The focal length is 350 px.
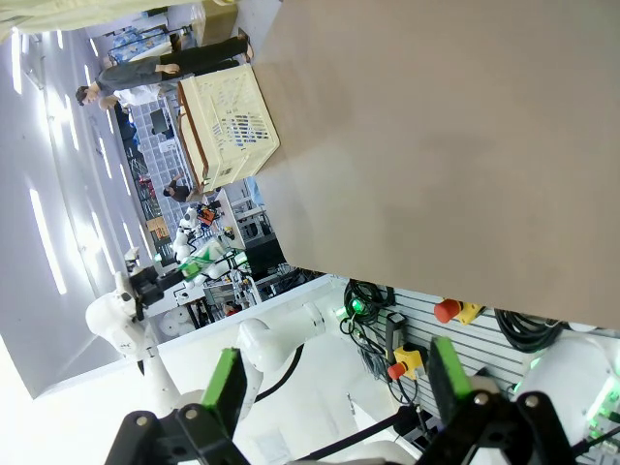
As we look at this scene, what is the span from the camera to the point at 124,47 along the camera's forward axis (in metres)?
3.084

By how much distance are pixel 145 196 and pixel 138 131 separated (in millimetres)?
903

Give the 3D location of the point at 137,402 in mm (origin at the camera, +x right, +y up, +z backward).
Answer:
(-921, -839, -1525)

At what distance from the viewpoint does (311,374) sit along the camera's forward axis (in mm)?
1805

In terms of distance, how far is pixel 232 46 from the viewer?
2467 millimetres

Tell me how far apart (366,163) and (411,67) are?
0.192m

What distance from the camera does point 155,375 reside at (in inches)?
33.25

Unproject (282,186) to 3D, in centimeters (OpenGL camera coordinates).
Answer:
(-8.8, 14.6, -94.4)

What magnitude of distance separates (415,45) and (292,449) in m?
2.067

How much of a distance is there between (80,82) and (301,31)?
474.9cm

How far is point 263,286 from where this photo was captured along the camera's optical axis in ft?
10.494

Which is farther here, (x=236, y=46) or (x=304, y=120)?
(x=236, y=46)

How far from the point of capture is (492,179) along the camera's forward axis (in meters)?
0.333

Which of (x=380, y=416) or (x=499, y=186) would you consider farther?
(x=380, y=416)

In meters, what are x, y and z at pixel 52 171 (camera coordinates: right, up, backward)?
(-2.414, 0.631, -2.561)

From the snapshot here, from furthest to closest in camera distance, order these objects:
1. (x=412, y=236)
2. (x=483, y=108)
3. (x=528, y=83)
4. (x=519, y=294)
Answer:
(x=412, y=236) → (x=519, y=294) → (x=483, y=108) → (x=528, y=83)

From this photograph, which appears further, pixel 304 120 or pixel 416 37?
pixel 304 120

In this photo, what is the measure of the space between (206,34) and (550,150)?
10.617 feet

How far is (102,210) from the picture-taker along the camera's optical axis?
3.549 m

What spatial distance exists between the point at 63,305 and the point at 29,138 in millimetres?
1479

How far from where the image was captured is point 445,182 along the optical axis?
40.1 centimetres

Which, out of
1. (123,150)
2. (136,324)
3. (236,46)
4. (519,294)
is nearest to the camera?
(519,294)

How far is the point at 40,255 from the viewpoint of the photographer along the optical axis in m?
2.061
